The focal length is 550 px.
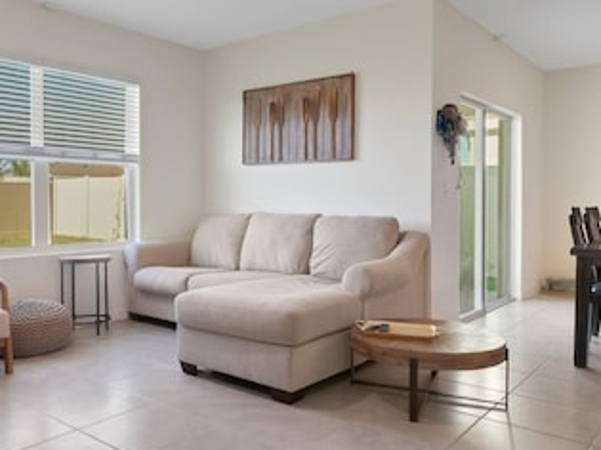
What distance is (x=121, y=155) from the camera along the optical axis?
4905 millimetres

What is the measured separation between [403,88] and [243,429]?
9.22ft

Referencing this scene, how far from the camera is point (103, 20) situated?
4.60 meters

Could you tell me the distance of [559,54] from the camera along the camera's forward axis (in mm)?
5975

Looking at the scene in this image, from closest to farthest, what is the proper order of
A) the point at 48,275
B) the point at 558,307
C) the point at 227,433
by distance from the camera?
the point at 227,433 → the point at 48,275 → the point at 558,307

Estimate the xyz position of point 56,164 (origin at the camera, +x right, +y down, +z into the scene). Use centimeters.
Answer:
(-207, -51, 446)

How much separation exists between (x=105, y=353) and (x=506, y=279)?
4.24 metres

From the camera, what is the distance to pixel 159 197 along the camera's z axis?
17.1 ft

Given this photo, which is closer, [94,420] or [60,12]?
[94,420]

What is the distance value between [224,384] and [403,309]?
140 cm

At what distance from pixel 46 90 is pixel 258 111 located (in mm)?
1887

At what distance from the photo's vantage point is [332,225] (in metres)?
4.34

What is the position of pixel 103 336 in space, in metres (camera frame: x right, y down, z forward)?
(-1.59, 0.89, 4.35)

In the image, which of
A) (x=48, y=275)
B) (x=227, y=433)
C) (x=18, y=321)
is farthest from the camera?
(x=48, y=275)

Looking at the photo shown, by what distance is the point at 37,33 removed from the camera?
417 cm

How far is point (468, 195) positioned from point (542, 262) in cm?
226

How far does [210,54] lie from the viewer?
18.5 ft

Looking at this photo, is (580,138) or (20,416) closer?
(20,416)

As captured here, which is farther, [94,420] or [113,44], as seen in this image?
[113,44]

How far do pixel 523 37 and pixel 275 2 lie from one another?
254 cm

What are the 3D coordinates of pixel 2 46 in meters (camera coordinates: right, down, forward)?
(-2.29, -1.37, 3.96)

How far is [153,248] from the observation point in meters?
4.88

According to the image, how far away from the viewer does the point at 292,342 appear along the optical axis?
9.62ft
